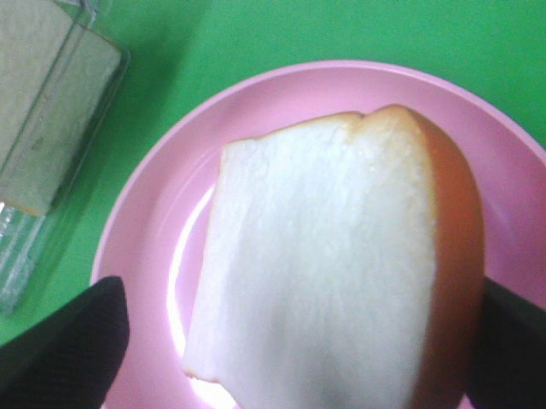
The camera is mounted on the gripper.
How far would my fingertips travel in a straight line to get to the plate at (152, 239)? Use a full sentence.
The plate at (152, 239) lies roughly 11.0 cm from the fingertips.
